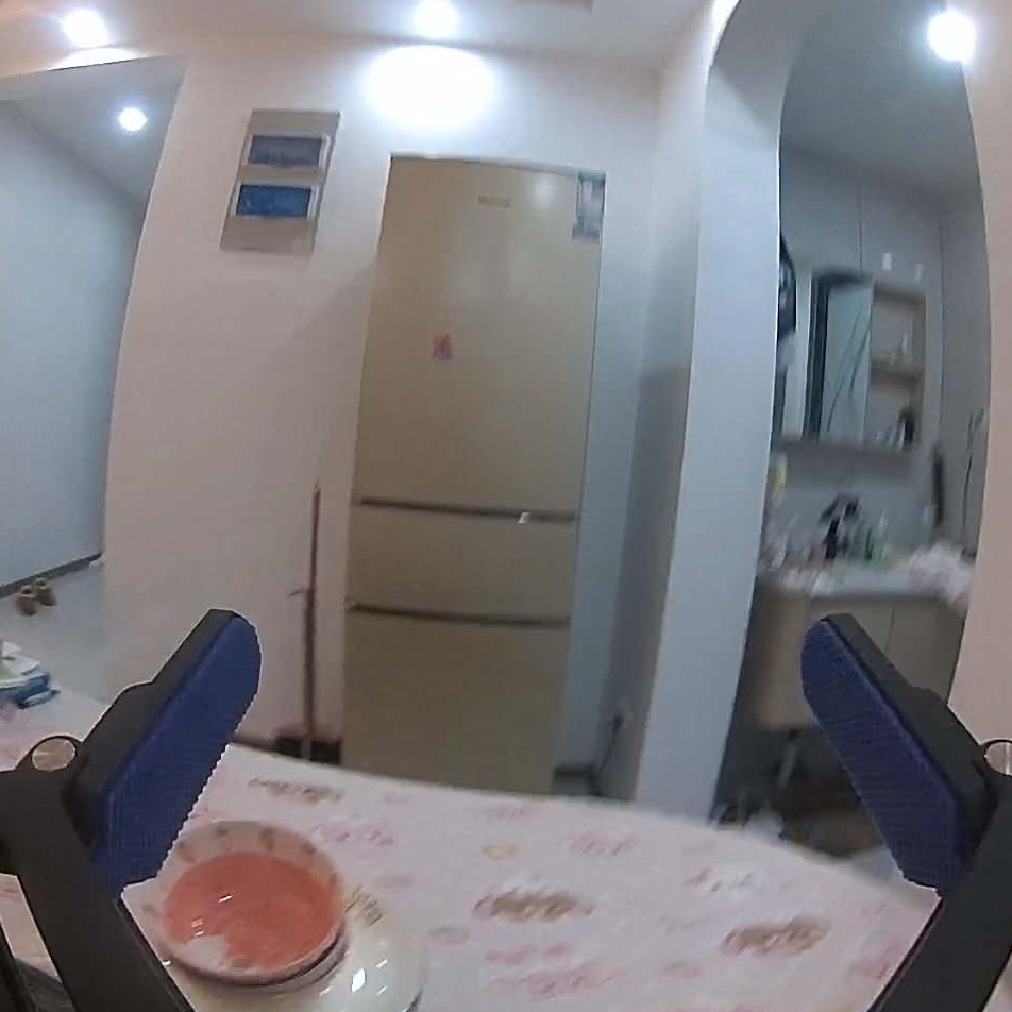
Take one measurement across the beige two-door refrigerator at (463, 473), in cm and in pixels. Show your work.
Physical size ≈ 50.7 cm
Opposite edges: (355, 464), (582, 483)
Size in the image = √((582 − 355)² + (483 − 464)²) = 228 px
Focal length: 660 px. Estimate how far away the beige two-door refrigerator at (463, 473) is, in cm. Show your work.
Distance = focal length × physical size / size in the image = 660 × 50.7 / 228 = 146.8 cm
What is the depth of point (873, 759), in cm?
7.8
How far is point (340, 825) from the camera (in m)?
0.53
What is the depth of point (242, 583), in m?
1.81
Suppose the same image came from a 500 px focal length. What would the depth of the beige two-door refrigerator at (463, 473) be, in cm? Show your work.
Distance = focal length × physical size / size in the image = 500 × 50.7 / 228 = 111.2 cm
